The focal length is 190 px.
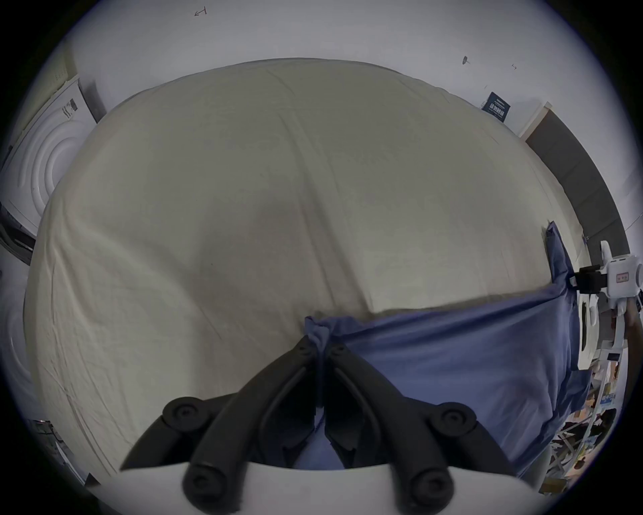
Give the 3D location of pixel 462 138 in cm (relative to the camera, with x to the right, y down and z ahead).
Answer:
(26.2, -22.2, 24.4)

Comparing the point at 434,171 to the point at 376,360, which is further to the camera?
the point at 434,171

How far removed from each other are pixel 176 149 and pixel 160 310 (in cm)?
18.8

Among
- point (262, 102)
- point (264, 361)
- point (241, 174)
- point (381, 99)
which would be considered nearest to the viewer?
point (264, 361)

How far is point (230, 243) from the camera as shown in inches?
4.95

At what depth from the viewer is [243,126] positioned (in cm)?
17.9

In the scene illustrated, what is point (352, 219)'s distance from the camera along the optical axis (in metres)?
0.14

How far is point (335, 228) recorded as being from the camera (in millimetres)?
138

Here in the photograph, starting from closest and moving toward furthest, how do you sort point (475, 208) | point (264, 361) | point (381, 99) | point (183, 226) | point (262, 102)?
point (264, 361) → point (183, 226) → point (475, 208) → point (262, 102) → point (381, 99)

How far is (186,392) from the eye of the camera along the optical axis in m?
0.09

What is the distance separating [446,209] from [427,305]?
10.5 centimetres

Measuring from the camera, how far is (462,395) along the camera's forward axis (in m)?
0.10

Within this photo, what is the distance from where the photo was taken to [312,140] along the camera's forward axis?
17.6 centimetres

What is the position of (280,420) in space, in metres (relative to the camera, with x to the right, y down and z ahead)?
(-0.016, 0.062, 0.054)

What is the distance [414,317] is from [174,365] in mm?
173

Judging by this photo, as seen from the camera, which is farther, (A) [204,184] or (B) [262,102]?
(B) [262,102]

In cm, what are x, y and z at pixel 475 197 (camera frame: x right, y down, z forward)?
(19.1, -7.6, 17.9)

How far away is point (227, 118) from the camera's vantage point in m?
0.19

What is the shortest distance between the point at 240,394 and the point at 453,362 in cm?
14.1

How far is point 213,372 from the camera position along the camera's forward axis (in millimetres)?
96

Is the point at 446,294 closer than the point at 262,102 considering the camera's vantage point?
Yes

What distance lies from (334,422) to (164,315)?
0.431 ft

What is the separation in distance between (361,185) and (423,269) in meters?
0.09
